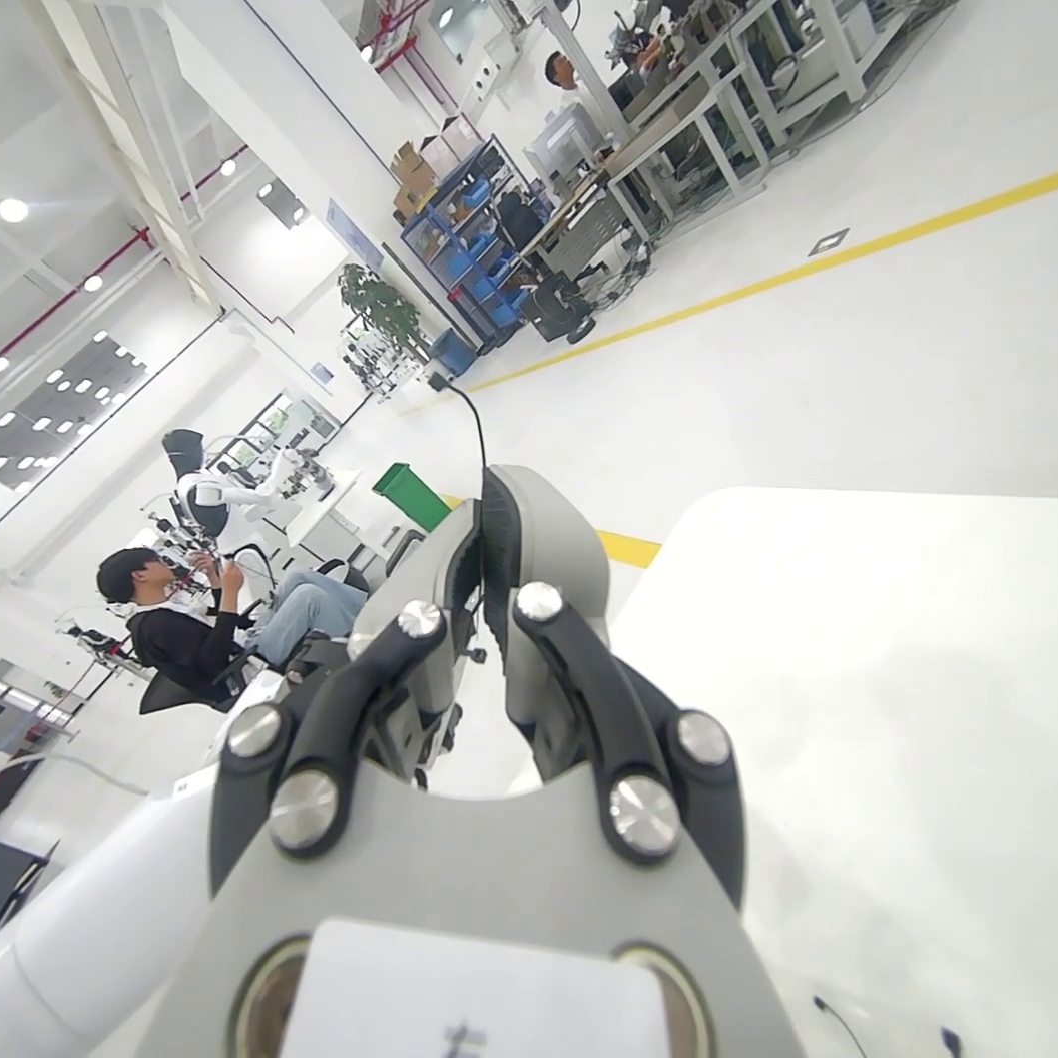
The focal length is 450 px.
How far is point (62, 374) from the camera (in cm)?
526.1
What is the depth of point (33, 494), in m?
5.122
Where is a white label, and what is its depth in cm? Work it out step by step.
Pixel: (380, 990)
Opposite edges: (299, 988), (659, 988)
Apparent span = 659 − 299 = 360 px
Actual span ≈ 3.5 cm
Distance = focal length × actual span / apparent span = 450 × 3.5 / 360 = 4.4 cm
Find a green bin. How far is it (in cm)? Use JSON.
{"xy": [402, 486], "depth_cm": 257.2}
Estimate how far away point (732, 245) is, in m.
2.558
